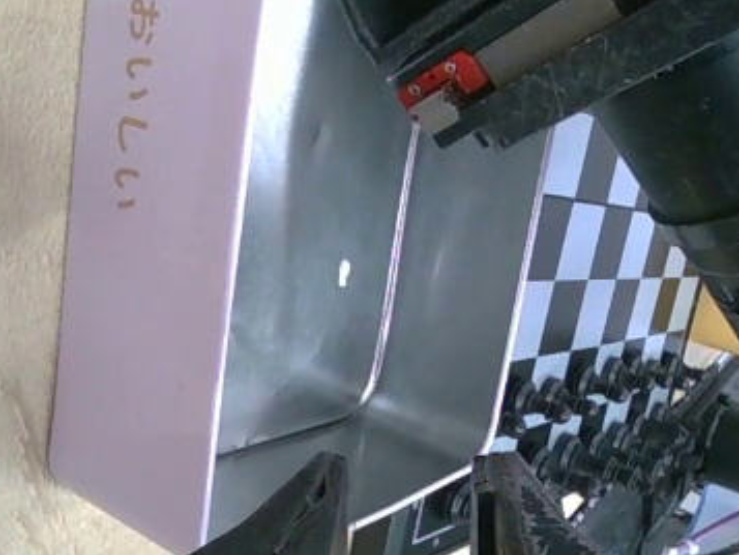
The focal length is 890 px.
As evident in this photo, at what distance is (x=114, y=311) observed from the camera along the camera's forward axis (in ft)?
0.622

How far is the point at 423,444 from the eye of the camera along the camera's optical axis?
0.278 meters

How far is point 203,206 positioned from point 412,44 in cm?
5.3

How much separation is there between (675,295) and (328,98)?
29.5 centimetres

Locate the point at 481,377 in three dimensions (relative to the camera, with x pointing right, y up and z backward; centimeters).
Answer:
(3.5, -3.1, -27.0)

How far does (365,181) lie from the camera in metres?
0.264

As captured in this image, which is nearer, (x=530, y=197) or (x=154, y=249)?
(x=154, y=249)

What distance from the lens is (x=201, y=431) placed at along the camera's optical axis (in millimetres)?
176

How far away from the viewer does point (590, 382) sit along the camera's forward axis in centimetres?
38.8

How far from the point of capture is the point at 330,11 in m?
0.236

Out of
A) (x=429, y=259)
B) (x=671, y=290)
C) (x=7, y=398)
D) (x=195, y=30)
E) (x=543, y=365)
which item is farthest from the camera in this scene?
(x=671, y=290)

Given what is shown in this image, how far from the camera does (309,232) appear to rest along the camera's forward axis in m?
0.251

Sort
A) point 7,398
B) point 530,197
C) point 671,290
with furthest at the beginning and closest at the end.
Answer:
point 671,290
point 530,197
point 7,398

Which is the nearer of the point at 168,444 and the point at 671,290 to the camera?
the point at 168,444

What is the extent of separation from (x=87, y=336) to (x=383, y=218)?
0.107 metres

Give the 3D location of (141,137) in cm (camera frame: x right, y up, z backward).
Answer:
(-4.3, 2.7, -18.0)

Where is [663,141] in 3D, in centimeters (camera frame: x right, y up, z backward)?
(5.1, 2.4, -15.1)

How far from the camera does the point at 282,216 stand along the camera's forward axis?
0.242 meters

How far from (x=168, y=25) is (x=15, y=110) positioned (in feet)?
0.115

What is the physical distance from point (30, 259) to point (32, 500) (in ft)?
0.183

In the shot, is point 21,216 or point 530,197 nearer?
point 21,216

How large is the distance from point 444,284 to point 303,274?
49mm

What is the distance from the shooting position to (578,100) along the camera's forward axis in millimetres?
134
